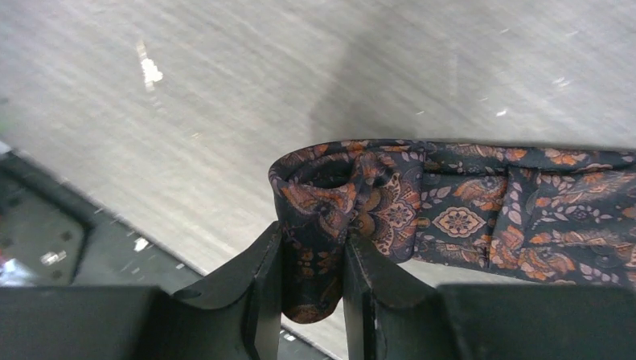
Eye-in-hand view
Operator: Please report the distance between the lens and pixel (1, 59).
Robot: 194 mm.
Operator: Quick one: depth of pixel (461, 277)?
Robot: 178 mm.
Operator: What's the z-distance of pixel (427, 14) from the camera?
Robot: 138 mm.
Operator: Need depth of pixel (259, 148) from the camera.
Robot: 177 mm.
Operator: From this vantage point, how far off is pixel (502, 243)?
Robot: 156 mm.
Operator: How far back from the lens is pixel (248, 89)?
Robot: 167 mm.
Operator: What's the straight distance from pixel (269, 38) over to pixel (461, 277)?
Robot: 150 mm.
